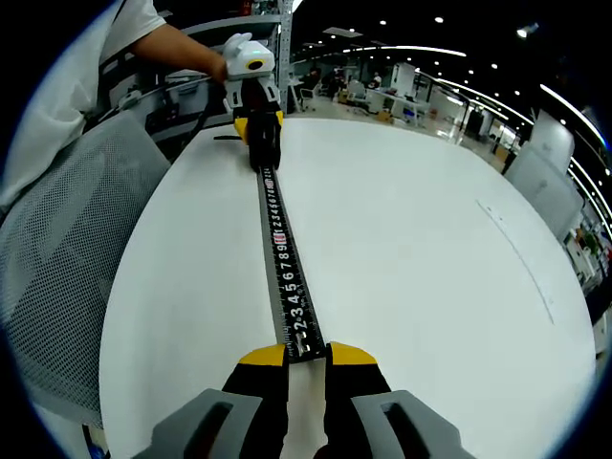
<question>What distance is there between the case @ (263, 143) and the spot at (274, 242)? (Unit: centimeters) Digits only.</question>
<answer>17.8</answer>
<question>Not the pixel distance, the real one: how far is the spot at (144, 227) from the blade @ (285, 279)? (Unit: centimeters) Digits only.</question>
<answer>19.5</answer>
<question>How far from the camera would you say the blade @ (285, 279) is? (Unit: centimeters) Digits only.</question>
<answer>15.6</answer>
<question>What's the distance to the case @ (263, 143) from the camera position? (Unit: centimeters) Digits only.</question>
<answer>27.4</answer>
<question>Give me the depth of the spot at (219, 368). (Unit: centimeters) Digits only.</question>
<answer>10.8</answer>
